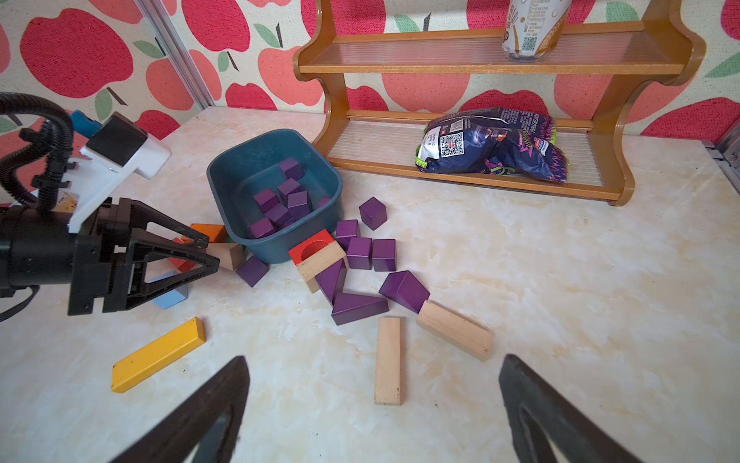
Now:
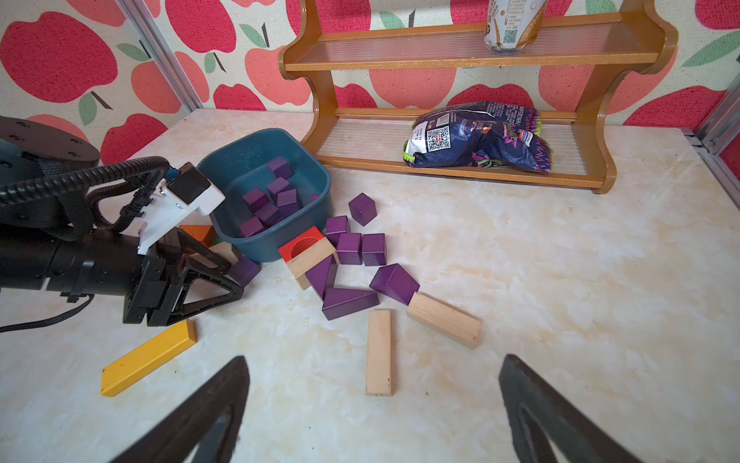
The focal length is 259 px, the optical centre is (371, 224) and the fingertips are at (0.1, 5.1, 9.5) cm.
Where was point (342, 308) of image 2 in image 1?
[352, 314]
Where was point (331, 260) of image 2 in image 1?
[341, 264]
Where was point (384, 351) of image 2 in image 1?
[393, 359]
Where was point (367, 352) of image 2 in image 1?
[376, 359]
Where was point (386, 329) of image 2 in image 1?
[396, 337]
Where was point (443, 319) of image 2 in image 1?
[453, 329]
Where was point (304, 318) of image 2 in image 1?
[312, 322]
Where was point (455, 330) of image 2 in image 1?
[466, 341]
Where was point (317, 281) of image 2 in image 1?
[327, 285]
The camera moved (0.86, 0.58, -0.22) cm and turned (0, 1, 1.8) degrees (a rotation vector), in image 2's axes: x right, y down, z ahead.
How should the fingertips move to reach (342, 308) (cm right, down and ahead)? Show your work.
In image 1: (352, 314)
Lens distortion: small
Without the rotation = (352, 314) rotated by (0, -1, -1.8) degrees = (350, 315)
Parallax in x = 350 - 342 = 8 px, too small to triangulate
Estimated depth ≈ 29.1 cm
Right of the camera ≈ -3.2 cm
Down from the camera ≈ 8.8 cm
Offset = (right, down, depth) - fingertips = (-3.2, 8.8, 29.1) - (0.1, 5.1, 9.5) = (-3.3, 3.7, 19.6) cm
Between the fingers? no
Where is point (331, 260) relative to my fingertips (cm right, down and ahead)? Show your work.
In image 1: (341, 264)
Lens distortion: small
Without the rotation = (341, 264) rotated by (0, -1, -1.8) degrees = (338, 265)
Parallax in x = 338 - 331 = 7 px, too small to triangulate
Estimated depth ≈ 32.4 cm
Right of the camera ≈ -5.0 cm
Down from the camera ≈ 4.2 cm
Offset = (right, down, depth) - fingertips = (-5.0, 4.2, 32.4) - (0.1, 5.1, 9.5) = (-5.1, -0.9, 22.9) cm
Between the fingers? no
